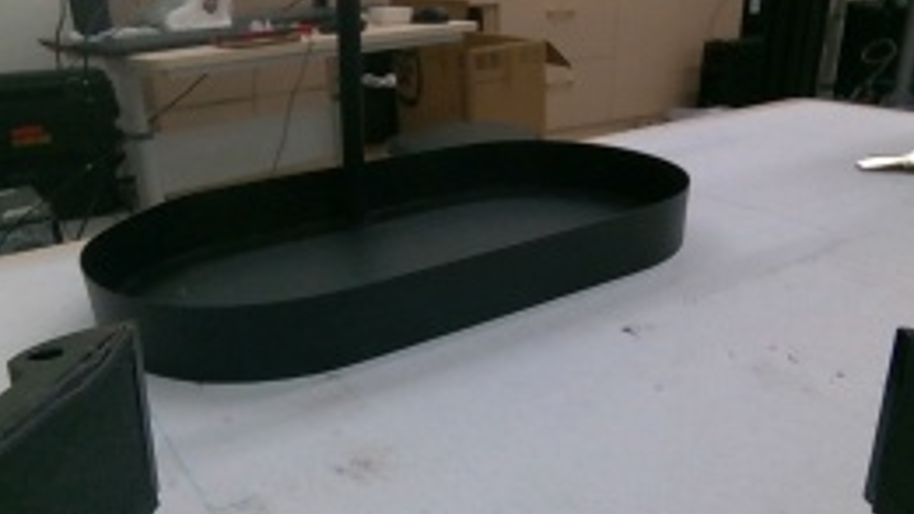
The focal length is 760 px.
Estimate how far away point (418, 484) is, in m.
0.214
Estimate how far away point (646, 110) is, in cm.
332.3
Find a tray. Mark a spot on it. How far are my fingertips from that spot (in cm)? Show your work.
Where the fingertips would meet: pixel (499, 365), depth ≈ 11.4 cm
Tray: pixel (281, 277), depth ≈ 35.2 cm
Forward = object depth - fingertip depth = 35.2 - 11.4 = 23.8 cm
Right of the fingertips ≈ -8.0 cm
Down from the fingertips ≈ -2.5 cm
Straight-line distance = √(forward² + right² + down²) = √(23.8² + (-8.0)² + (-2.5)²) = 25.2 cm
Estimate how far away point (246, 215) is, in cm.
39.2
